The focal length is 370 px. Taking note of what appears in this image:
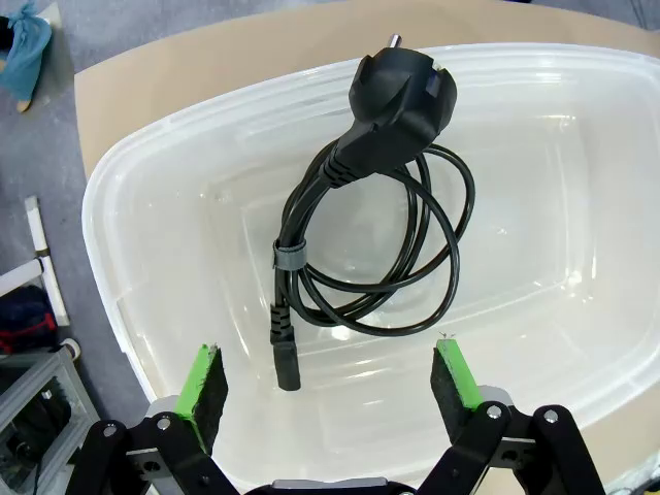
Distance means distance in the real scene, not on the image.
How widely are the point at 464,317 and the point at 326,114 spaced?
0.180 m

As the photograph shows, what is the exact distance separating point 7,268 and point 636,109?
180.9 centimetres

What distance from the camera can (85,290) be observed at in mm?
1170

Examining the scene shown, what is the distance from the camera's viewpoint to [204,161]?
0.659 ft

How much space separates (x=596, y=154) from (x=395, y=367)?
22.7 centimetres

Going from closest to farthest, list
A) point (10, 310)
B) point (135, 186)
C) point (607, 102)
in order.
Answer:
point (135, 186) < point (607, 102) < point (10, 310)

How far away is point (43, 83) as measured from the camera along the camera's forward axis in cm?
97.2

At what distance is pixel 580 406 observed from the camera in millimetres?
183

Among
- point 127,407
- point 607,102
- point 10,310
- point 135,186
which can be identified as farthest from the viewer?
point 127,407

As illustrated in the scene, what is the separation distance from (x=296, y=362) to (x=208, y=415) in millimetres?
128

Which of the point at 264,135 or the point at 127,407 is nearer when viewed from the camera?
the point at 264,135

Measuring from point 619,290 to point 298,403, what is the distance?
0.263 meters

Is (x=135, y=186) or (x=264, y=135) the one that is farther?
(x=264, y=135)

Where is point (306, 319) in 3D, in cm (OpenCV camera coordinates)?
(-1.3, 4.0, 23.2)

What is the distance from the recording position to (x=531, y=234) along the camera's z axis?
10.14 inches

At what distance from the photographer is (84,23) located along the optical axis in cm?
92.8

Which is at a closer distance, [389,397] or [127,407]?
[389,397]

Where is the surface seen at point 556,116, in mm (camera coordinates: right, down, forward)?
(168, -102, 225)

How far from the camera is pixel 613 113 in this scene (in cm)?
19.1

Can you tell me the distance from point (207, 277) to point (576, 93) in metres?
0.283

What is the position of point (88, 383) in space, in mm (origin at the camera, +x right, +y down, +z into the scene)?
(-987, 529, 1257)

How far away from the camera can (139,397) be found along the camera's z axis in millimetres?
1277

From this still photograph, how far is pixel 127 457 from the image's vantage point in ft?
0.274
